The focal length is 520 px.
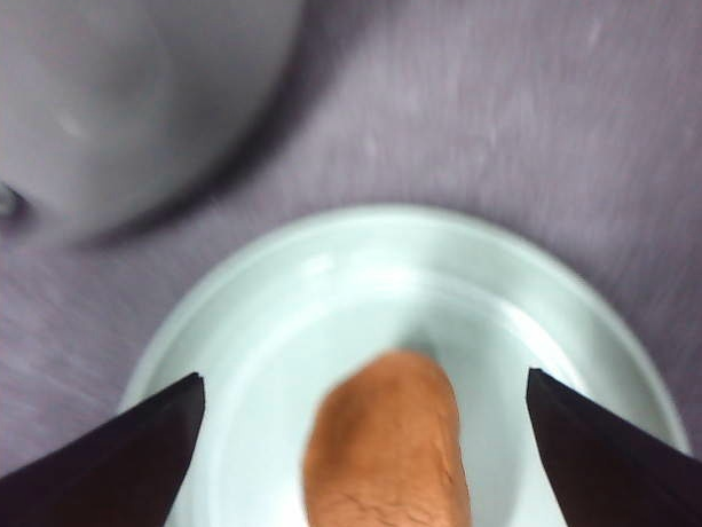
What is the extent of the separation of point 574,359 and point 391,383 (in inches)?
2.97

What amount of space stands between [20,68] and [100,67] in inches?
0.91

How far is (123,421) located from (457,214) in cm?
16.1

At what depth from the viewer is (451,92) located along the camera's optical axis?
9.48 inches

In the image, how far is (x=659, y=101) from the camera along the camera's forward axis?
0.710 ft

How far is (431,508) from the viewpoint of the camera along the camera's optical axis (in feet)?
0.462

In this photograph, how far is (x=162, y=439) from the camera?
0.102m

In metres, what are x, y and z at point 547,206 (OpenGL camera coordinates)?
(0.082, 0.024, -0.215)

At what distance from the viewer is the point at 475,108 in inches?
9.27

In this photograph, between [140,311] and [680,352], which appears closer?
[680,352]

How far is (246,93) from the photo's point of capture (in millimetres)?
212

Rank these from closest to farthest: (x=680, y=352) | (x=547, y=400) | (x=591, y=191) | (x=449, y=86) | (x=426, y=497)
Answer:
(x=547, y=400), (x=426, y=497), (x=680, y=352), (x=591, y=191), (x=449, y=86)

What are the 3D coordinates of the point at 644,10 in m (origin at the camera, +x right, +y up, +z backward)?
(0.131, 0.113, -0.229)

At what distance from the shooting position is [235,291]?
212 mm

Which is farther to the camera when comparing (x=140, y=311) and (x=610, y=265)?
(x=140, y=311)

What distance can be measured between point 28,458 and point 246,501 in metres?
0.109

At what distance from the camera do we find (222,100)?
0.203 meters

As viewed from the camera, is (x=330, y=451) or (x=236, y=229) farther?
(x=236, y=229)

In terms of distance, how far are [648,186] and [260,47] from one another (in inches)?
6.51

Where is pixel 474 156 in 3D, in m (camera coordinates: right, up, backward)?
(0.055, 0.048, -0.229)

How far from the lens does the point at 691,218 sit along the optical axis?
0.200 meters

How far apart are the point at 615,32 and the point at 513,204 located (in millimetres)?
93

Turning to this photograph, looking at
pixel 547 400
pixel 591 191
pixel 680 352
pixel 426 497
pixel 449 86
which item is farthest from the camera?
pixel 449 86
